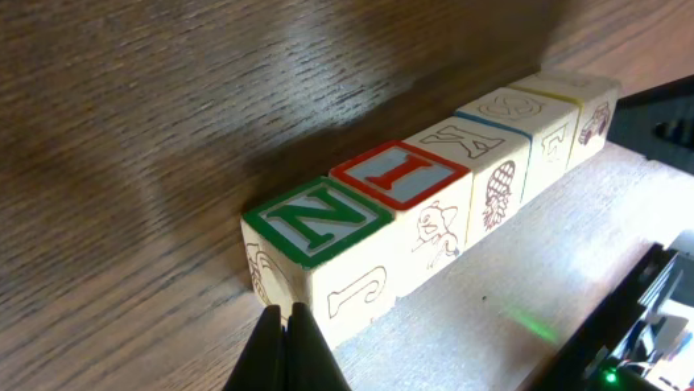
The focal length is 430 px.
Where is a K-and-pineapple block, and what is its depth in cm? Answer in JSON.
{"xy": [487, 148], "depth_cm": 13.1}
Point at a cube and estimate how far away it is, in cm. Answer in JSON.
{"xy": [593, 93], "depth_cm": 15.6}
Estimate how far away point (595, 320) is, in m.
0.431
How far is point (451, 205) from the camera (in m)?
0.119
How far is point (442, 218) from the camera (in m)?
0.119
